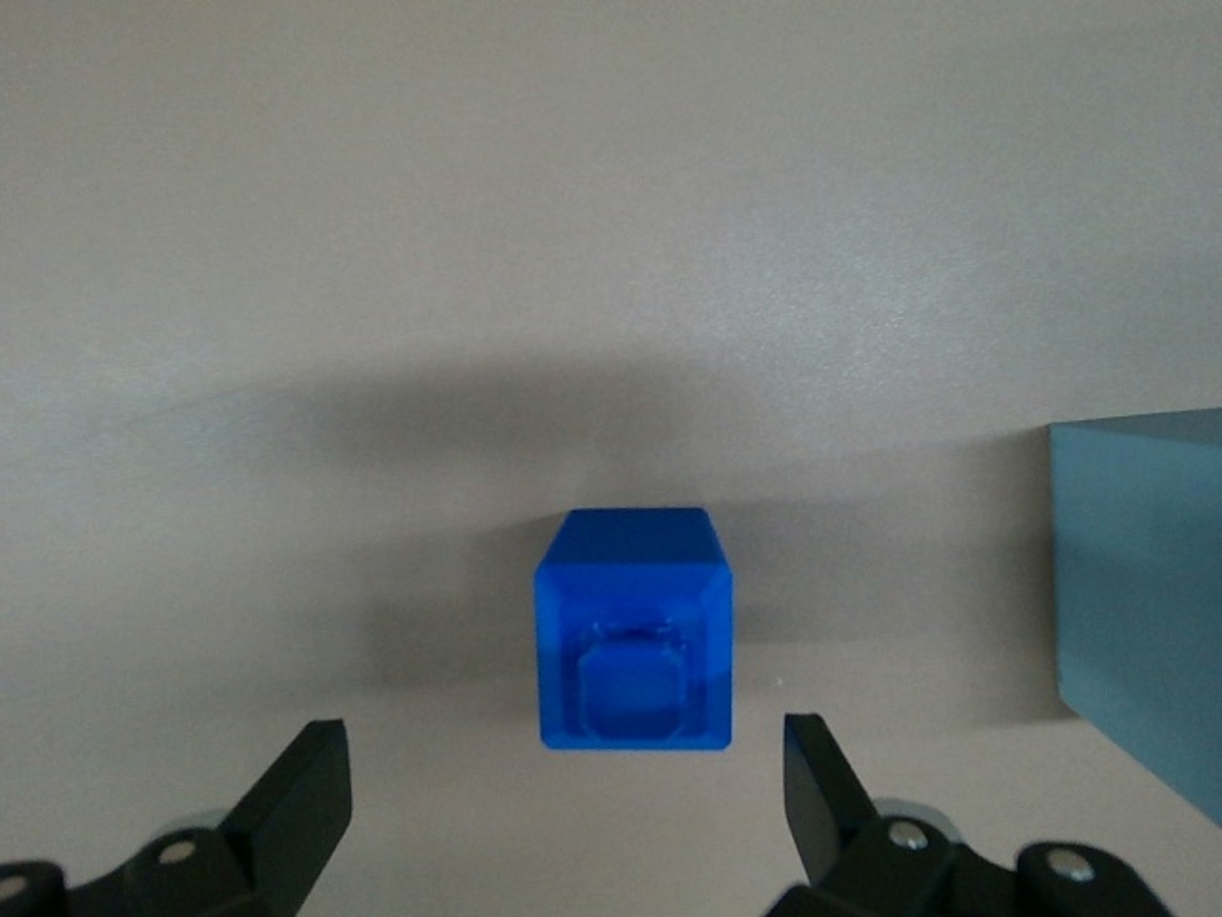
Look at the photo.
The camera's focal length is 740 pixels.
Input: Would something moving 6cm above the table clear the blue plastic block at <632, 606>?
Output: no
